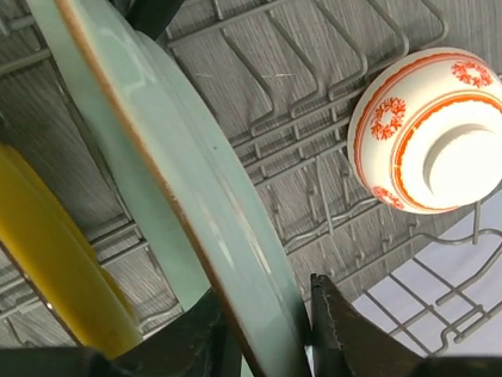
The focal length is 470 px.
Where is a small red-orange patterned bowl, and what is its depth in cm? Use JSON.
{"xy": [431, 136], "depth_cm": 27.0}
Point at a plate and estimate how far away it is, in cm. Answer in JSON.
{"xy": [25, 217], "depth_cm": 12.7}
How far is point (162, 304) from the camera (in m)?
0.321
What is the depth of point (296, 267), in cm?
36.6
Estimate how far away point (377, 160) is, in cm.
29.1
